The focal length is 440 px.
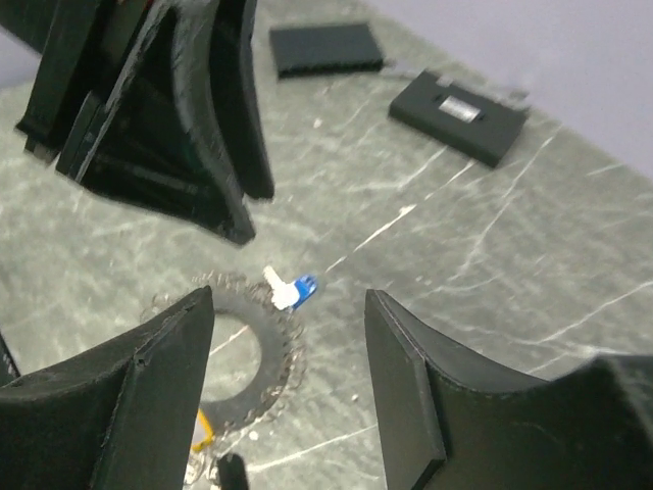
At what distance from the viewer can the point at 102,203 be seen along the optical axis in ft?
1.642

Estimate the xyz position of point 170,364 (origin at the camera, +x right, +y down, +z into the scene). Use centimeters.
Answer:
(-3.6, 2.8, 10.1)

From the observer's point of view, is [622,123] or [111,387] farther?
[622,123]

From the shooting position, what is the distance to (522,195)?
0.553m

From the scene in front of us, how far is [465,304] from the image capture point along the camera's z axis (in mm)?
463

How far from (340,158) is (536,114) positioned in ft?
0.986

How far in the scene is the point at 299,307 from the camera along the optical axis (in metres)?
0.447

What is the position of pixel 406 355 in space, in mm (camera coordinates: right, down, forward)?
(16, 22, 88)

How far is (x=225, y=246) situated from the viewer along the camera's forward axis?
48.0 cm

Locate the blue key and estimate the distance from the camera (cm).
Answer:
[303,289], 45.7 cm

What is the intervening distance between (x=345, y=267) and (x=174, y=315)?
0.366m

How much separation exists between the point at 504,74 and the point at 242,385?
574 millimetres

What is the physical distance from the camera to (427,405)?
7.5 cm

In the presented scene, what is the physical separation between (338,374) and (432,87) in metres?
0.419

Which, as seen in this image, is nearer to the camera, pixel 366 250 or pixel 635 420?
pixel 635 420

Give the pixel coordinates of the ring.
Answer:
(280, 357)

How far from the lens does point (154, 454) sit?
8.9 centimetres

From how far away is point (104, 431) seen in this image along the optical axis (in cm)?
6.7

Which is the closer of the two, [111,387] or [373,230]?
[111,387]
